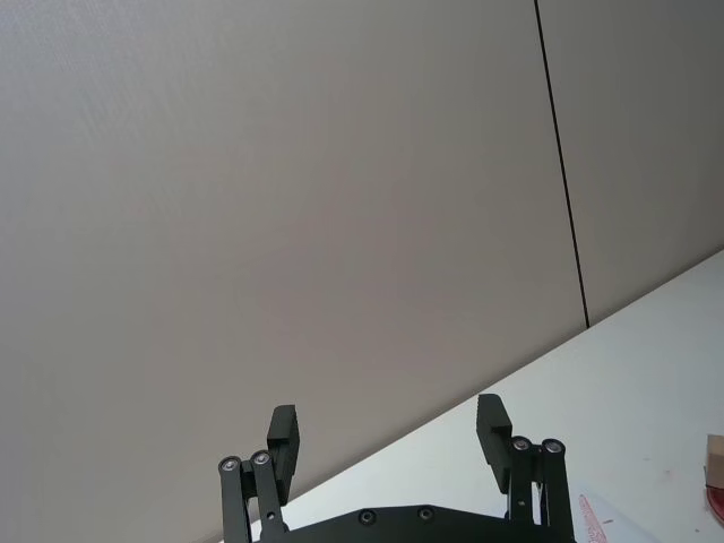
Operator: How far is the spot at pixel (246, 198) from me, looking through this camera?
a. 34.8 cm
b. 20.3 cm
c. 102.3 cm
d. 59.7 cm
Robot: a.
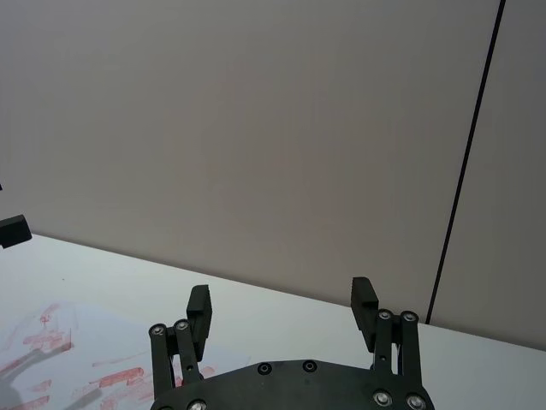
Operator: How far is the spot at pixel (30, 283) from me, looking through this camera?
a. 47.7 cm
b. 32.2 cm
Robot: a.
